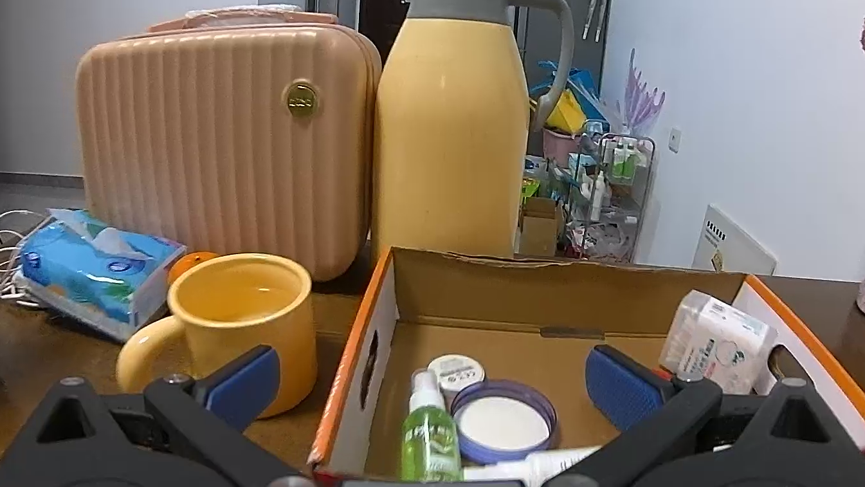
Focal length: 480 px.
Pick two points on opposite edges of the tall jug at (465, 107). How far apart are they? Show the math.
Physical size: about 15.1 cm
Opposite edges: (377, 94), (546, 119)
Apparent size = sqrt((546 - 377)^2 + (119 - 94)^2) = 171 px
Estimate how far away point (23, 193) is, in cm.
266.8
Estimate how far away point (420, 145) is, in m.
0.385
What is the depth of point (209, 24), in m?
0.415
